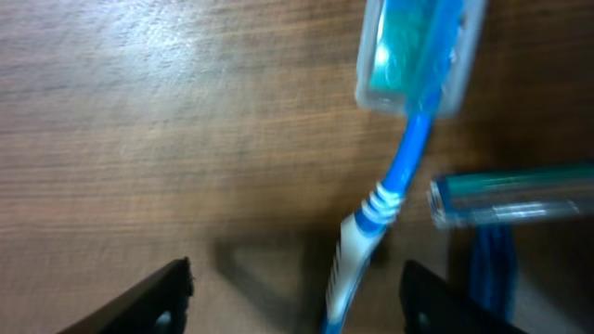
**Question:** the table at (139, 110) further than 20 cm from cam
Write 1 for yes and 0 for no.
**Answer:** 0

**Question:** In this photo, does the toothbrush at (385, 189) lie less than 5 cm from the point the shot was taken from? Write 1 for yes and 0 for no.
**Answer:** 0

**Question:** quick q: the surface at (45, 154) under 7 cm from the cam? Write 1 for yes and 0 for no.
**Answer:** 0

